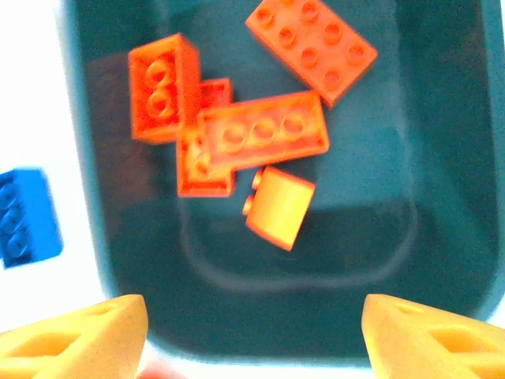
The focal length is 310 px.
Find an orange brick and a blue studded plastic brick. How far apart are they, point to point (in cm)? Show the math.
Orange brick: at (262, 132), depth ~ 16.3 cm
Blue studded plastic brick: at (30, 238), depth ~ 19.9 cm
Gap in the image plane ~ 16.1 cm
Depth gap = 19.9 - 16.3 = 3.6 cm
Total distance = sqrt(gap in the image plane**2 + depth gap**2) = sqrt(16.1**2 + 3.6**2) = 16.5 cm
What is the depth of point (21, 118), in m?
0.217
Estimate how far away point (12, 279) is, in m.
0.228
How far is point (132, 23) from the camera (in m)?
0.172
